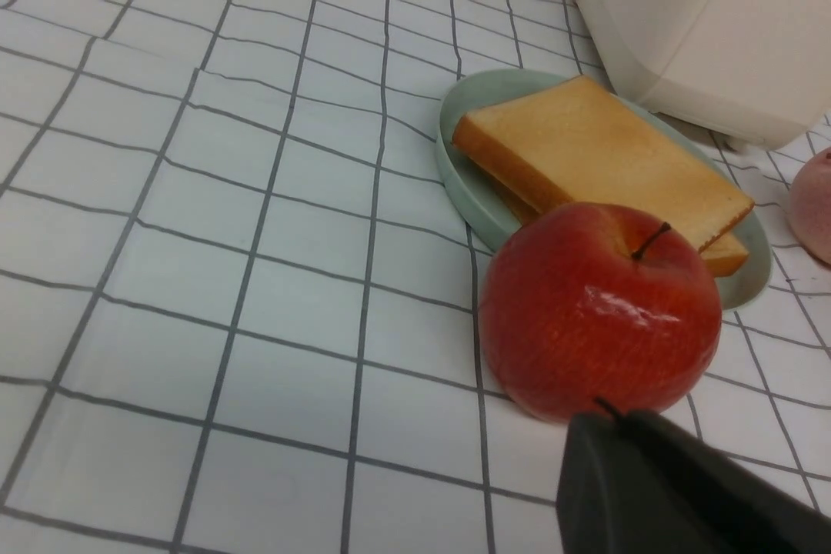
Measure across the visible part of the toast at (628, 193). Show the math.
True size ≈ 11.5 cm
Edges: (504, 102), (703, 249)
Size in the image = √((703 − 504)² + (249 − 102)²) = 247 px
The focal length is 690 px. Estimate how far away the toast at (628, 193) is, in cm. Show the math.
Distance = focal length × true size / size in the image = 690 × 11.5 / 247 = 32.1 cm
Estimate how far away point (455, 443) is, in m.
0.243
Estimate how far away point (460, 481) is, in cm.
23.4
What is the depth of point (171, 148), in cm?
30.3
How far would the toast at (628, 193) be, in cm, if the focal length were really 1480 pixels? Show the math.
Distance = focal length × true size / size in the image = 1480 × 11.5 / 247 = 68.9 cm
